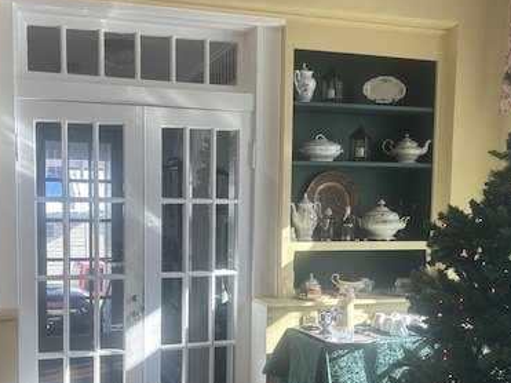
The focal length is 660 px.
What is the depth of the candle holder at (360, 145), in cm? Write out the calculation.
Edge pixels: (360, 125), (360, 160)
Physical span ≈ 21.5 cm
Apparent span = 160 − 125 = 35 px
Depth = focal length × physical span ÷ apparent span = 660 × 21.5 ÷ 35 = 405.4 cm
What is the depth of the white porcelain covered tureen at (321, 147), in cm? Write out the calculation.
Edge pixels: (299, 149), (343, 149)
Physical span ≈ 25.2 cm
Apparent span = 343 − 299 = 44 px
Depth = focal length × physical span ÷ apparent span = 660 × 25.2 ÷ 44 = 378.0 cm
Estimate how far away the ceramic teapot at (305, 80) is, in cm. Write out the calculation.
Edge pixels: (305, 63), (305, 102)
Physical span ≈ 22.4 cm
Apparent span = 102 − 63 = 39 px
Depth = focal length × physical span ÷ apparent span = 660 × 22.4 ÷ 39 = 379.1 cm
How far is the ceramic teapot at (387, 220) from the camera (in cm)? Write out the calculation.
Edge pixels: (367, 238), (395, 211)
Physical span ≈ 22.9 cm
Apparent span = √((395 − 367)² + (238 − 211)²) = 39 px
Depth = focal length × physical span ÷ apparent span = 660 × 22.9 ÷ 39 = 387.5 cm
